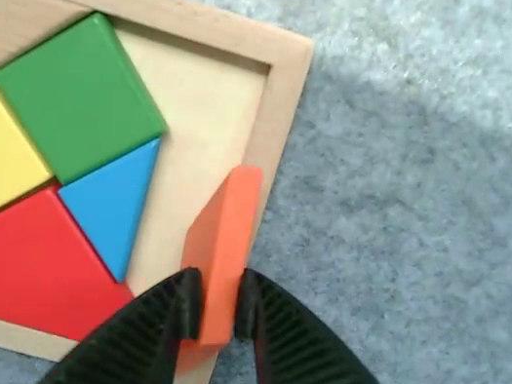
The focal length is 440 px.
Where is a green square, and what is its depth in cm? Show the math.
Location: (75, 92)
Edge pixels: (27, 131), (135, 69)
Size in the image = √((135 - 27)² + (131 - 69)²) = 125 px
True size ≈ 3.5 cm
Distance from the camera = focal length · true size / size in the image = 440 · 3.5 / 125 = 12.3 cm
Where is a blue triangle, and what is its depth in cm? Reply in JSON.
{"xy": [103, 199], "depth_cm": 12.9}
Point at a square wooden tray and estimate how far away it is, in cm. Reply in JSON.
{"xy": [222, 72], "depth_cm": 12.7}
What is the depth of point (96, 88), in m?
0.12
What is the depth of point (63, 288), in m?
0.14
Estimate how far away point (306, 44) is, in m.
0.12
